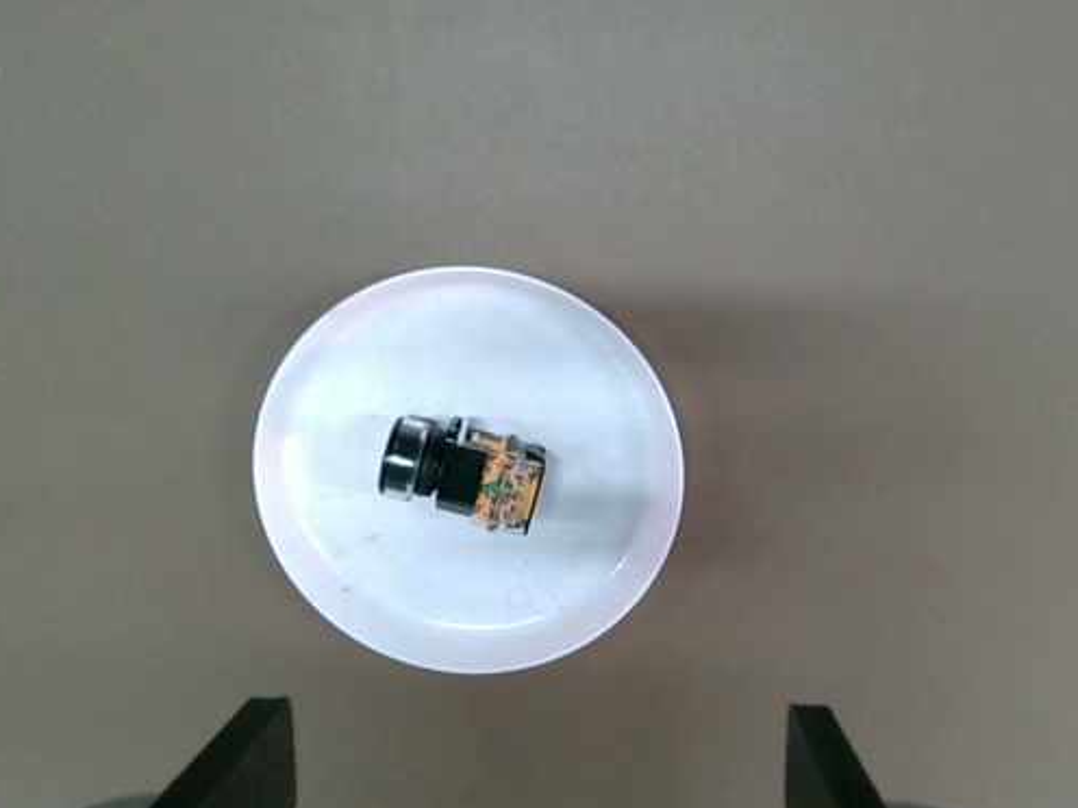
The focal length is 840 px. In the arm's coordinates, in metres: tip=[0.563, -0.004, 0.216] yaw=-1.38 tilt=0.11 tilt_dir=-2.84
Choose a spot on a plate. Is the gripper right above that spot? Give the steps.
Plate: at (494, 348)
Going straight down, the gripper lands at: (567, 440)
Error right in the image ≈ -0.031 m
Error up in the image ≈ 0.042 m
Image right, in the arm's axes = (cos(yaw), sin(yaw)) = (cos(-1.38), sin(-1.38)) = (0.190, -0.982)
Image up, in the arm's axes = (-sin(yaw), cos(yaw)) = (0.982, 0.190)
Move = error right · image right + error up · image up = -0.031 · (0.190, -0.982) + 0.042 · (0.982, 0.190) = (0.035, 0.038) m
Goal = tip + move = (0.563, -0.004) + (0.035, 0.038) = (0.598, 0.034) m
Distance to move = √(0.035² + 0.038²) = 0.052 m
Lined up (within 0.02 m)? 0.052 ≥ 0.02, so no
